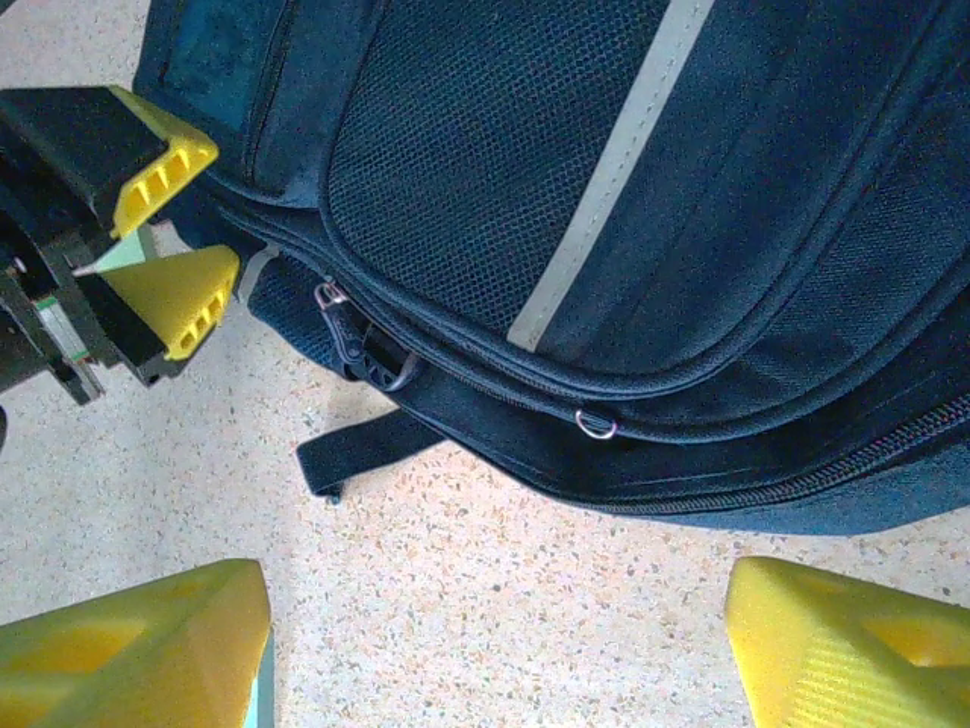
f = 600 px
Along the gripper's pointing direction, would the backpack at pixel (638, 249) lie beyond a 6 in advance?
no
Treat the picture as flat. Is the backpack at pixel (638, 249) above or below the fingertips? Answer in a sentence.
In the picture, the backpack at pixel (638, 249) is above the fingertips.
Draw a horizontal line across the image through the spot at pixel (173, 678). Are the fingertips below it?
No.
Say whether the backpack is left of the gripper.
no
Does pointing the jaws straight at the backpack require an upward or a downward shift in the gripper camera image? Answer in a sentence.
Per the wrist feed, pointing the jaws at the backpack needs a move up.
